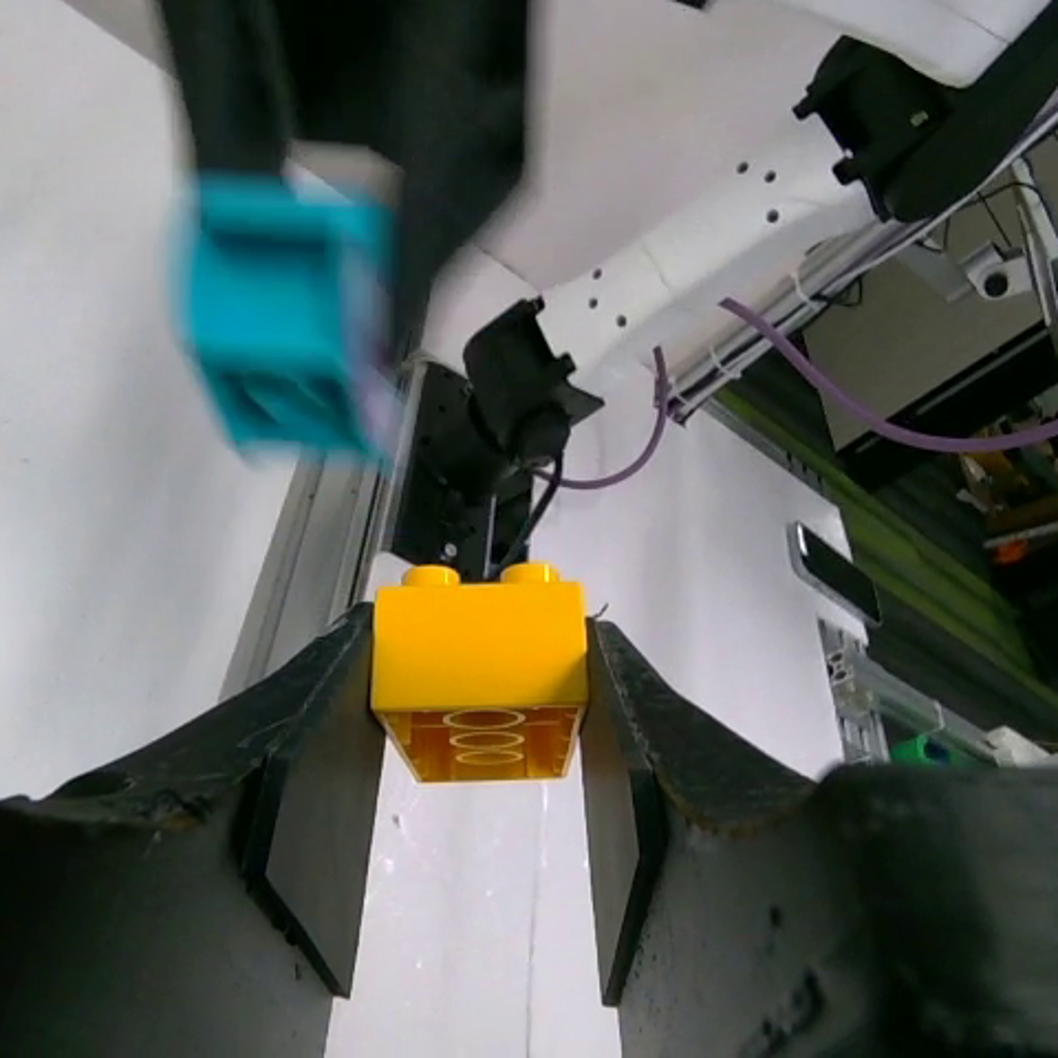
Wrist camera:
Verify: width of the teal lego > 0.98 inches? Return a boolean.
True
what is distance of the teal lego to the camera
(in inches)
6.4
